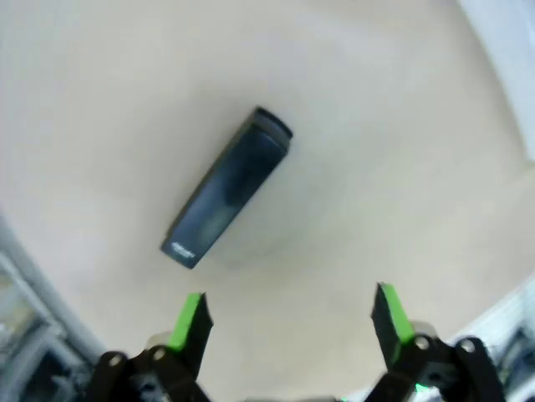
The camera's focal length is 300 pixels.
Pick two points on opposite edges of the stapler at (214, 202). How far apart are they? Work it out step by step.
Actual size ≈ 12.3 cm
Opposite edges: (172, 258), (279, 119)
Apparent size = √((279 − 172)² + (258 − 119)²) = 175 px
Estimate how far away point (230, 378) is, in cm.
29.2
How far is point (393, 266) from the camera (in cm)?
25.3
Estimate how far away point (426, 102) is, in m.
0.21
